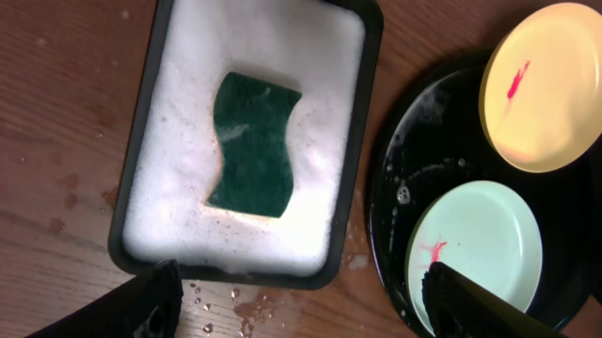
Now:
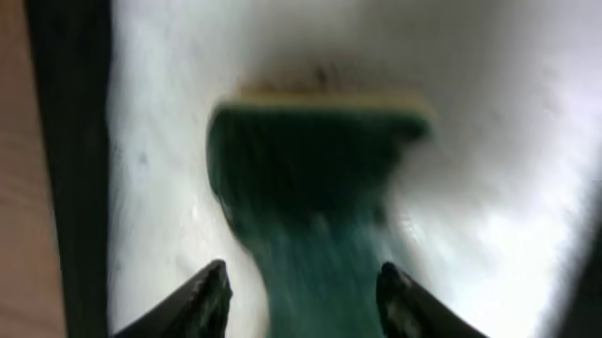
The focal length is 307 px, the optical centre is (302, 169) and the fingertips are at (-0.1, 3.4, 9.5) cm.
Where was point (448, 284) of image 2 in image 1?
[298, 179]
